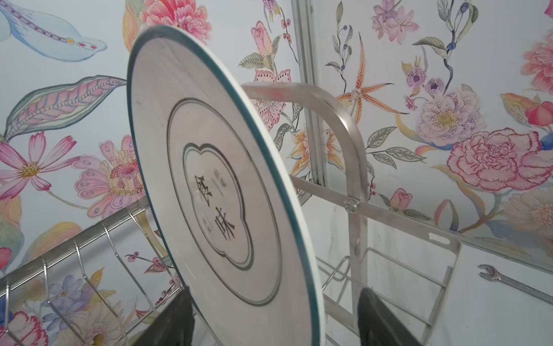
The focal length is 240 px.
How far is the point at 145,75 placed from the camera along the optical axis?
0.470ft

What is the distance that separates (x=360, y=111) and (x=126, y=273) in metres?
0.616

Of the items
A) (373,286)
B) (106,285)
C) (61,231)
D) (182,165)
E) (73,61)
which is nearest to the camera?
(182,165)

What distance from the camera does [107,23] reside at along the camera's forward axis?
345 millimetres

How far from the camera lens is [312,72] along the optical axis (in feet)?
2.122

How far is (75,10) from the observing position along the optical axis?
0.317 m

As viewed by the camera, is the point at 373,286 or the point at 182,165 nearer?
the point at 182,165

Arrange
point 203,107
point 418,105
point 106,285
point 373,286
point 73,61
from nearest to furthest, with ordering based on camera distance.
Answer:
point 203,107 < point 73,61 < point 106,285 < point 373,286 < point 418,105

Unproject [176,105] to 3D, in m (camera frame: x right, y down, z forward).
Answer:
(-0.062, -0.039, 0.148)

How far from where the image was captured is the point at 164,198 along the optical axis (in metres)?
0.216

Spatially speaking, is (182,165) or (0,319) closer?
(182,165)

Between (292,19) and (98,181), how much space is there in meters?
0.536

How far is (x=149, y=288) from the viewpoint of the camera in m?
0.481

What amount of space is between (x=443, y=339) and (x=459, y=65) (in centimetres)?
44.6

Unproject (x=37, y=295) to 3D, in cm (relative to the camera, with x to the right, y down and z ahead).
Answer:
(-35.3, 16.9, 35.7)

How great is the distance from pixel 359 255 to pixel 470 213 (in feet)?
1.651

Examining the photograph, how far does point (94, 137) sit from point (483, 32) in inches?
25.90

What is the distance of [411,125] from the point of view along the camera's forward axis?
1.812 feet

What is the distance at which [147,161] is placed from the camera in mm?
204

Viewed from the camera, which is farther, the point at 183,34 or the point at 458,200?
the point at 458,200

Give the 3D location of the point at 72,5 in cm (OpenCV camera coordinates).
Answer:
(-27.2, -20.9, 31.4)

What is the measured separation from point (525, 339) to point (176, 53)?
57.2 cm

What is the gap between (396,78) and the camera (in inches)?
20.82
